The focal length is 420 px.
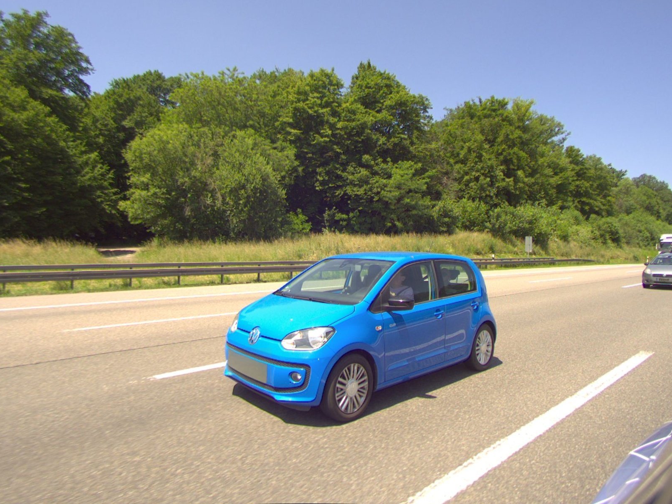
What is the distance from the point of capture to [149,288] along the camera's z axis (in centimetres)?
1572

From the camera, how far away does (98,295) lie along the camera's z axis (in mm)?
13451

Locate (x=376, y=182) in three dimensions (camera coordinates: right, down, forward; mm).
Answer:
(3968, -6669, 41557)

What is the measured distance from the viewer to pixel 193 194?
32.8 meters

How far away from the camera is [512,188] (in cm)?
5379

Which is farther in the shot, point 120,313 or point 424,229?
point 424,229

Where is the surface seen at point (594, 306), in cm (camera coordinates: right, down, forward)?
(696, 141, 1180)

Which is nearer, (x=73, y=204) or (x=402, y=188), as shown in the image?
(x=73, y=204)

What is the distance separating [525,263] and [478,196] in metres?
17.3

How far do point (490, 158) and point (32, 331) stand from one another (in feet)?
180

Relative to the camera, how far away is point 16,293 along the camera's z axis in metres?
12.9

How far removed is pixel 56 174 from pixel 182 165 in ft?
30.5

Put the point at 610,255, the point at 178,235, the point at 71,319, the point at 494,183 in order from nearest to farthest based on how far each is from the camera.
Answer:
the point at 71,319
the point at 178,235
the point at 494,183
the point at 610,255

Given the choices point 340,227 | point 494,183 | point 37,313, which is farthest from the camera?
point 494,183

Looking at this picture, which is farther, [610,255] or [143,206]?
[610,255]

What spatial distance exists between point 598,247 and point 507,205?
24404mm

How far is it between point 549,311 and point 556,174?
82475 millimetres

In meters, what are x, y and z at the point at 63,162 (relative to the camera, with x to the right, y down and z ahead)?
(-21.99, -6.93, 32.15)

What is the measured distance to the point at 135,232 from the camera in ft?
199

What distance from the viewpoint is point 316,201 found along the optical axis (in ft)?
137

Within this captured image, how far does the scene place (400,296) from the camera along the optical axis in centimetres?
507

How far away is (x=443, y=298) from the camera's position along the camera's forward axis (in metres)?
4.87

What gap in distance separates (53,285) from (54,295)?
1225 millimetres
